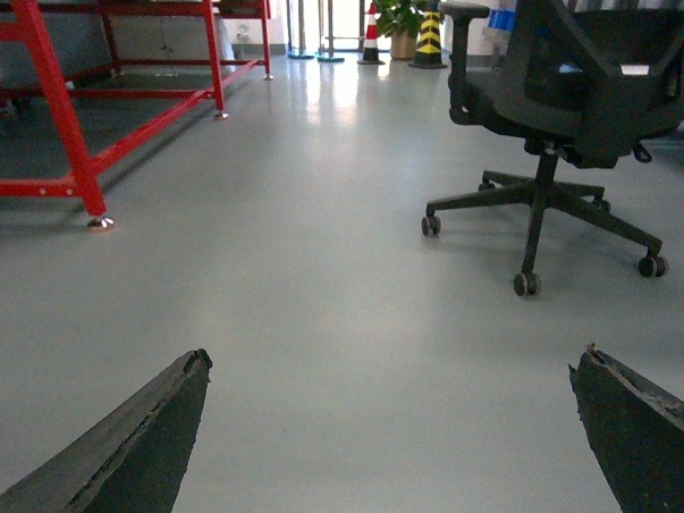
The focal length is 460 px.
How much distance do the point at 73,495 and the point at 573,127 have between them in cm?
112.9

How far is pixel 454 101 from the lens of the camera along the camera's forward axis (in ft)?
4.072

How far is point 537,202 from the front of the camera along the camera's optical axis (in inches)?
49.22

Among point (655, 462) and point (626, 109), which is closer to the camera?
point (655, 462)

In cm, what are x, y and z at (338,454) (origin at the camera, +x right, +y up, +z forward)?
(-0.6, -32.7, 74.4)

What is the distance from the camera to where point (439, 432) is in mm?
782

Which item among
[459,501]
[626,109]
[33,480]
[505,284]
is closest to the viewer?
[33,480]

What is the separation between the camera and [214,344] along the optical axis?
971mm

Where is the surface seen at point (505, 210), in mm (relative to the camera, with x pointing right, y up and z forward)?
(566, 159, 1566)

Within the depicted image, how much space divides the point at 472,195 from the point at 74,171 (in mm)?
1181

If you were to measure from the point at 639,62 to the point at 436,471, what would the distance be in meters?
0.944

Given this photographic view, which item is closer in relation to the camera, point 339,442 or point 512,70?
point 339,442

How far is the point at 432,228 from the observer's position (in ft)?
4.567

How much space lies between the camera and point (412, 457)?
2.429 ft

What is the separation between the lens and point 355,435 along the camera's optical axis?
2.548 feet

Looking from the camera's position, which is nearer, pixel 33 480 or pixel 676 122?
pixel 33 480

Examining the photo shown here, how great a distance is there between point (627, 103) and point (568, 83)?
0.441ft

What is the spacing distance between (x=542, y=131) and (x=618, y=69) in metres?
0.180

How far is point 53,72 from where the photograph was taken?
3.919 feet

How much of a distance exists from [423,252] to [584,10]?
683mm

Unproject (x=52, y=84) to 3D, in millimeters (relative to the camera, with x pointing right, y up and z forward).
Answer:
(-759, 452, 1197)

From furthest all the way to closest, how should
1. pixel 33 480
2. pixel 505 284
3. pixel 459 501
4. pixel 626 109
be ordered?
pixel 505 284, pixel 626 109, pixel 459 501, pixel 33 480

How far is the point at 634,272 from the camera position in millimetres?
1221
